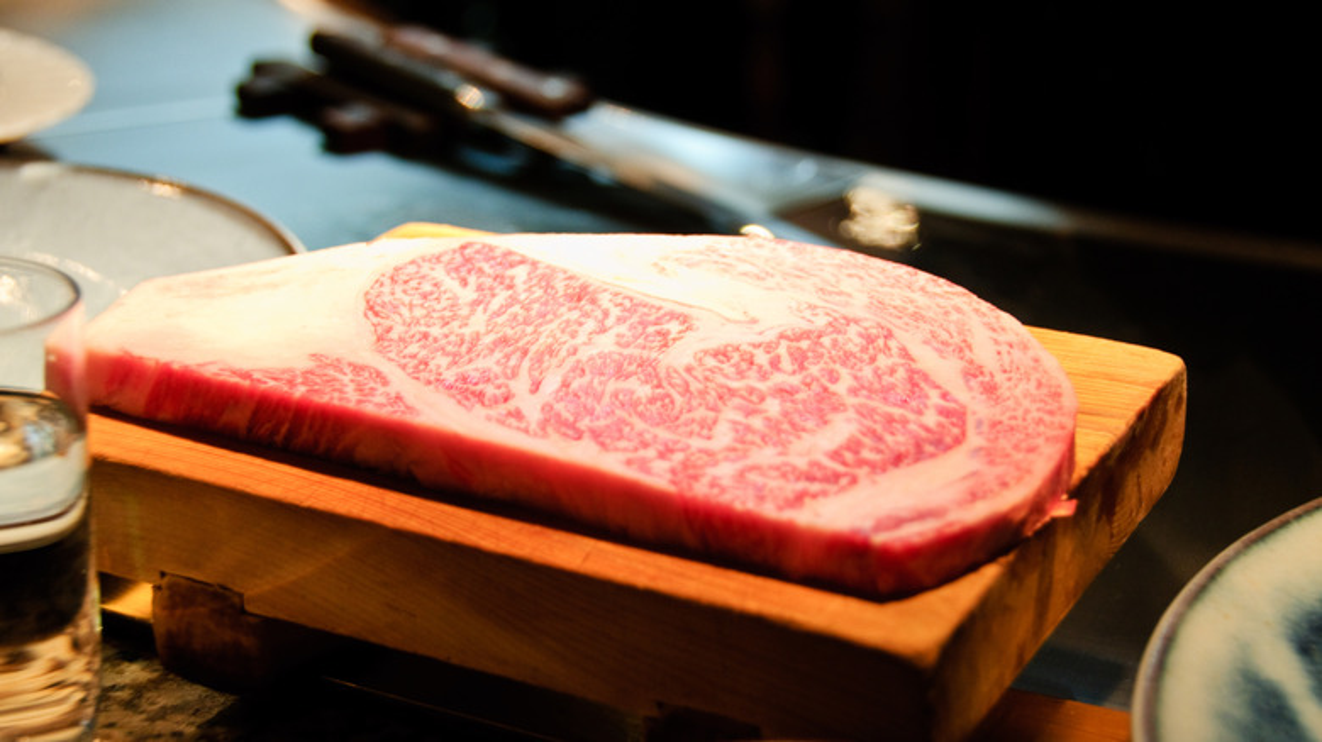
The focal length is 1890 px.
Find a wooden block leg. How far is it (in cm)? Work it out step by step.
Position in the image: (226, 637)
Edges: (151, 614), (322, 654)
Span in the image = √((322 − 151)² + (654 − 614)²) = 176 px
True span ≈ 4.3 cm
Depth = focal length × true span ÷ span in the image = 1890 × 4.3 ÷ 176 = 46.2 cm
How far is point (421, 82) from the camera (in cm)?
76.8
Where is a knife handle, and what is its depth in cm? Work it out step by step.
Position in the image: (494, 71)
Edges: (385, 31), (585, 107)
Span in the image = √((585 − 385)² + (107 − 31)²) = 214 px
True span ≈ 8.5 cm
Depth = focal length × true span ÷ span in the image = 1890 × 8.5 ÷ 214 = 75.1 cm
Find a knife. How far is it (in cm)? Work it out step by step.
Position in the image: (534, 117)
Edges: (321, 31), (819, 239)
Span in the image = √((819 − 321)² + (239 − 31)²) = 540 px
True span ≈ 21.2 cm
Depth = focal length × true span ÷ span in the image = 1890 × 21.2 ÷ 540 = 74.2 cm
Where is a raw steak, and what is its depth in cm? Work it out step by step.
Position in the image: (631, 392)
Edges: (95, 324), (1072, 446)
Span in the image = √((1072 − 95)² + (446 − 324)²) = 985 px
True span ≈ 24.3 cm
Depth = focal length × true span ÷ span in the image = 1890 × 24.3 ÷ 985 = 46.6 cm
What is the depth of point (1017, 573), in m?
0.433
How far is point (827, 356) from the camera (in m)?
0.472
